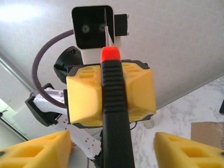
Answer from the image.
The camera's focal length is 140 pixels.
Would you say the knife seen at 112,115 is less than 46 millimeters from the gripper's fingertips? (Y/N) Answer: Y.
